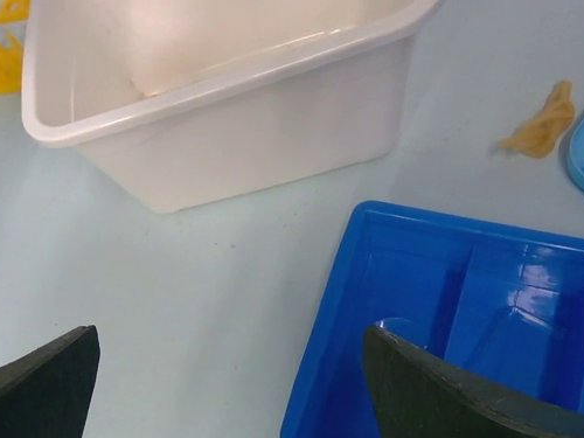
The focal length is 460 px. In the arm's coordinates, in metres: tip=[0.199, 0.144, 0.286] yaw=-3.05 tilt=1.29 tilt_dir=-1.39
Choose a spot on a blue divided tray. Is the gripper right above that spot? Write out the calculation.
Blue divided tray: pixel (500, 299)
Spot straight below the gripper: (330, 416)
Gap right in the image: about 0.145 m
Gap up in the image: about 0.086 m
Image right, in the arm's axes = (cos(yaw), sin(yaw)) = (cos(-3.05), sin(-3.05)) = (-0.996, -0.091)
Image up, in the arm's axes = (-sin(yaw), cos(yaw)) = (0.091, -0.996)
Move = gap right * image right + gap up * image up = 0.145 * (-0.996, -0.091) + 0.086 * (0.091, -0.996) = (-0.137, -0.099) m
New position = tip + move = (0.199, 0.144) + (-0.137, -0.099) = (0.062, 0.045) m
Distance to move = sqrt((-0.137)^2 + (-0.099)^2) = 0.169 m
Lined up (within 0.02 m)? 0.169 >= 0.02, so no
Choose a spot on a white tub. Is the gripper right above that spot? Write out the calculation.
White tub: pixel (201, 101)
Spot straight below the gripper: (330, 416)
Gap right in the image: about -0.051 m
Gap up in the image: about 0.200 m
Image right, in the arm's axes = (cos(yaw), sin(yaw)) = (cos(-3.05), sin(-3.05)) = (-0.996, -0.091)
Image up, in the arm's axes = (-sin(yaw), cos(yaw)) = (0.091, -0.996)
Move = gap right * image right + gap up * image up = -0.051 * (-0.996, -0.091) + 0.200 * (0.091, -0.996) = (0.069, -0.195) m
New position = tip + move = (0.199, 0.144) + (0.069, -0.195) = (0.268, -0.051) m
Distance to move = sqrt(0.069^2 + (-0.195)^2) = 0.207 m
Lined up (within 0.02 m)? 0.207 >= 0.02, so no
